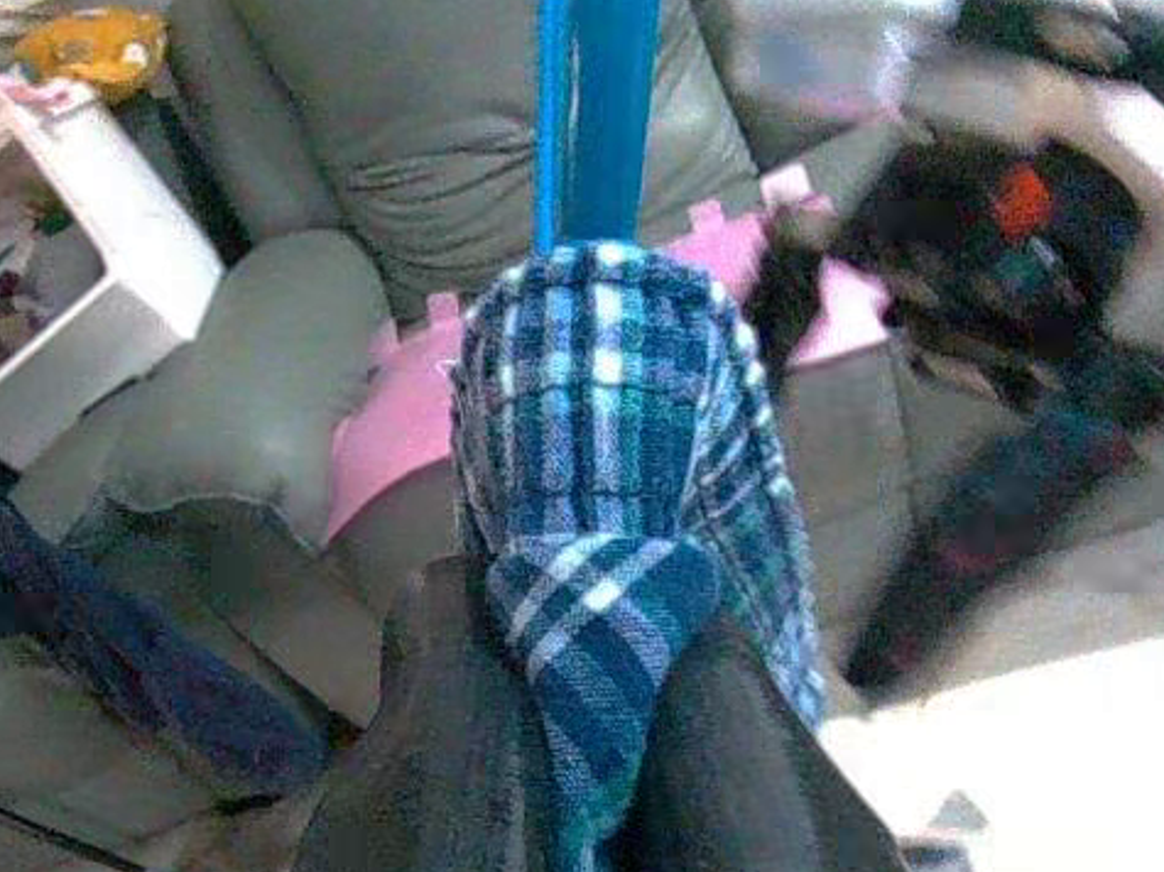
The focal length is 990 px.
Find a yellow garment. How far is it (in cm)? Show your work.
Position in the image: (111, 50)
Opposite edges: (15, 55), (162, 55)
Span in the image = 162 - 15 = 147 px
Physical span: about 18.1 cm
Distance from the camera = focal length * physical span / span in the image = 990 * 18.1 / 147 = 121.9 cm
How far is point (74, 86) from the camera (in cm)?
123.1
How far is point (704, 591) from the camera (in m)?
0.075
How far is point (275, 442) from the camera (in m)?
0.972
